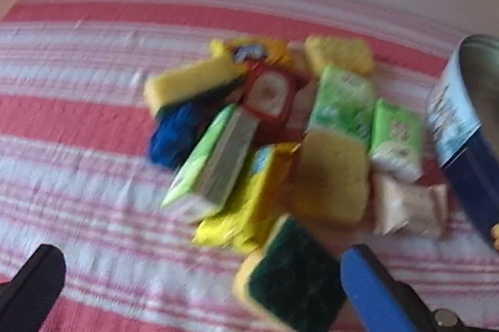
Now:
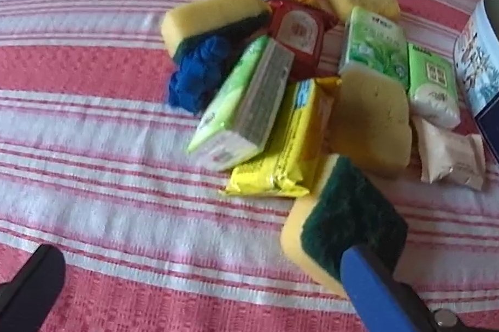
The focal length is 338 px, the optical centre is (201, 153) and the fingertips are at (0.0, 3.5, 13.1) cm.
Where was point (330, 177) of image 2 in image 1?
[276, 236]
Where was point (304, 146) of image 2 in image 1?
[256, 209]
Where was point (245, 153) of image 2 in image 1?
[209, 210]
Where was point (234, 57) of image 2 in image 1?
[204, 124]
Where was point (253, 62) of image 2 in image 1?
[217, 133]
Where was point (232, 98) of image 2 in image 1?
[196, 165]
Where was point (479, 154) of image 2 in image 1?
[440, 205]
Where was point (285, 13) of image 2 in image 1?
[256, 78]
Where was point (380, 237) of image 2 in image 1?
[322, 286]
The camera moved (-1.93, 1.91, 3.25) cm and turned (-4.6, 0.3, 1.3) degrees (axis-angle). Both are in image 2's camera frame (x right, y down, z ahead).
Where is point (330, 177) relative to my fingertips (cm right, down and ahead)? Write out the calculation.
Match in image 1: (276, 236)
Lens distortion: small
Without the rotation = (276, 236) rotated by (4.6, -0.3, -1.3) degrees = (274, 206)
Parallax in x = 274 - 330 = -56 px
Pixels from centre = 274 - 201 = 73 px
Depth = (focal length · move right - pixels from centre · move ahead) / parallax = (338 · (-1.93) - 73 · 3.25) / (-56) = (-652.34 - 237.25) / (-56) = -889.59 / (-56) = 15.9 cm
Right of the camera ≈ 6.4 cm
Down from the camera ≈ 1.2 cm
Offset = (right, down, depth) - fingertips = (6.4, 1.2, 15.9) - (0.0, 3.5, 13.1) = (6.4, -2.3, 2.8) cm
Between the fingers? no
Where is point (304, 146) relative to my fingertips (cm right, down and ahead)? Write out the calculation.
Match in image 1: (256, 209)
Lens distortion: small
Without the rotation = (256, 209) rotated by (4.6, -0.3, -1.3) degrees = (255, 180)
Parallax in x = 255 - 304 = -49 px
Pixels from centre = 255 - 201 = 54 px
Depth = (focal length · move right - pixels from centre · move ahead) / parallax = (338 · (-1.93) - 54 · 3.25) / (-49) = (-652.34 - 175.5) / (-49) = -827.84 / (-49) = 16.9 cm
Right of the camera ≈ 5.3 cm
Down from the camera ≈ -0.3 cm
Offset = (right, down, depth) - fingertips = (5.3, -0.3, 16.9) - (0.0, 3.5, 13.1) = (5.3, -3.8, 3.8) cm
Between the fingers? no
